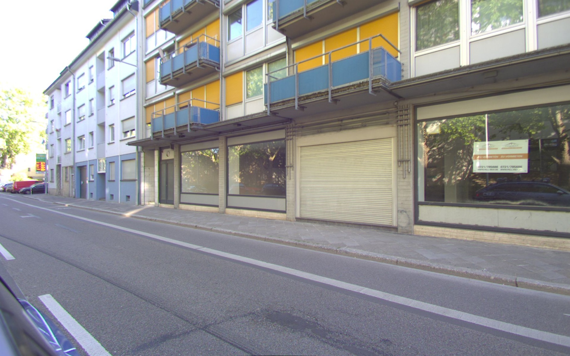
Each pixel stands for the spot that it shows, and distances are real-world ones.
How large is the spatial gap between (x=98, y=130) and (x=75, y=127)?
6271 millimetres

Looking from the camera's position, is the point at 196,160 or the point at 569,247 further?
the point at 196,160

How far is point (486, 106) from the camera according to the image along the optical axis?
680 centimetres

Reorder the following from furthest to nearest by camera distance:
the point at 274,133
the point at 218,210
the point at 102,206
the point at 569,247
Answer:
the point at 102,206 → the point at 218,210 → the point at 274,133 → the point at 569,247

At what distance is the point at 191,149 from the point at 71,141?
2190 cm

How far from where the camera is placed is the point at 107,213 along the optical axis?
16.3m

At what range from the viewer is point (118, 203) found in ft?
69.3

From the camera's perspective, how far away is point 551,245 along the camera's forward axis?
6038 millimetres

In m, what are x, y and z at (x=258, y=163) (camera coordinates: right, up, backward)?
(-1.50, 0.91, -20.20)

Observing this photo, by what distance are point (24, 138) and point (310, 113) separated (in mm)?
90342

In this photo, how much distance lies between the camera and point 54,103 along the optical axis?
34.9 metres

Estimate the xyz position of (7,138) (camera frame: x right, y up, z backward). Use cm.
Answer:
(-6647, 915, -7214)

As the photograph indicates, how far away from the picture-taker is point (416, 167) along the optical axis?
7.84m

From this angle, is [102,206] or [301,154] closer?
[301,154]

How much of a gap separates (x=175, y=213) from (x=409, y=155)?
1079 cm

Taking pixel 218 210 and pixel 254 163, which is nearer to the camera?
pixel 218 210

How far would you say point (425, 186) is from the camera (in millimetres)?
8213

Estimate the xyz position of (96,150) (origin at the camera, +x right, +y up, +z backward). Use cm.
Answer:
(-1530, 215, -2467)

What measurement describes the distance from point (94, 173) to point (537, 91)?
92.1 feet

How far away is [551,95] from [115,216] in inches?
667

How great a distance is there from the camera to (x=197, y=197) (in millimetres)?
14673

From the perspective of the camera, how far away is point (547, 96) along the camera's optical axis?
6.11 metres

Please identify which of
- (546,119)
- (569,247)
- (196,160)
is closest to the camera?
(569,247)
